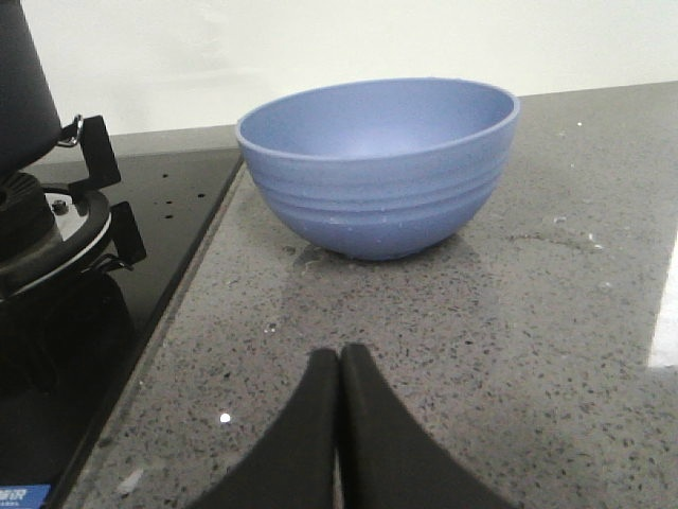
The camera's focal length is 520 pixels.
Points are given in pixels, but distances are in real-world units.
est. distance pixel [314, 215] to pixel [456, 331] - 8.4 cm.
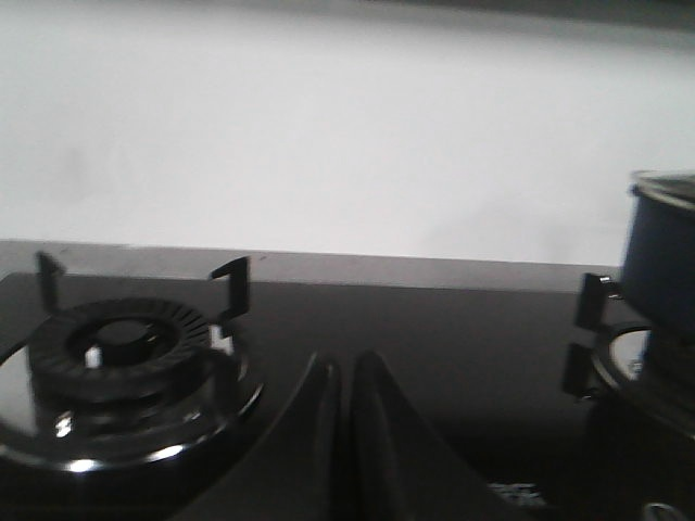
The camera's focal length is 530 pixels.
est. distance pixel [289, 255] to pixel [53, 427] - 33.4 cm.
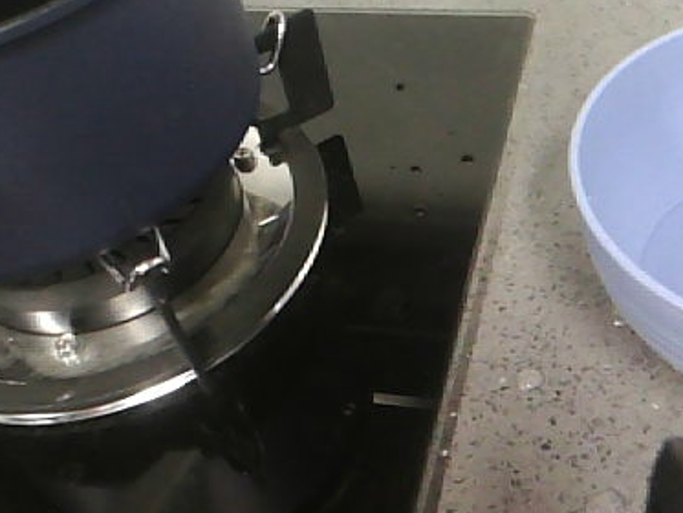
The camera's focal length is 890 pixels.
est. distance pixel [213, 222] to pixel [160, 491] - 25.0 cm.
